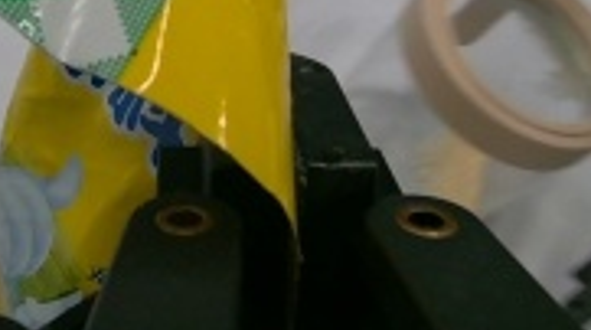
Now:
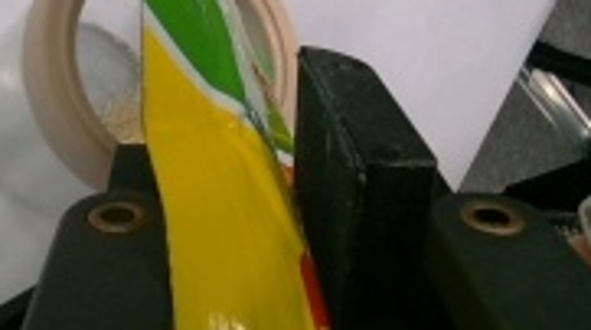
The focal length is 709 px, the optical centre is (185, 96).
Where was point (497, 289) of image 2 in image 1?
on the gripper
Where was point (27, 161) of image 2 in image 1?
hidden
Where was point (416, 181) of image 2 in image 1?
on the gripper
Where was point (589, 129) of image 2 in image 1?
out of view
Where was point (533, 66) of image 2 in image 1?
out of view
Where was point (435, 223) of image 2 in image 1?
on the gripper
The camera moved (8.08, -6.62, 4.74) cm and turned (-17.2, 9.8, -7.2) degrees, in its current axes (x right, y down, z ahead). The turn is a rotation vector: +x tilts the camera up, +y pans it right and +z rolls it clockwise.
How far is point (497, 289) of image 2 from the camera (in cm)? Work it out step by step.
Same point in image 1: it moves with the camera, so can't triangulate
Depth ≈ 6.3 cm
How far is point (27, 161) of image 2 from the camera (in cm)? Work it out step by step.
Same point in image 1: hidden, so can't triangulate
Depth ≈ 25.9 cm
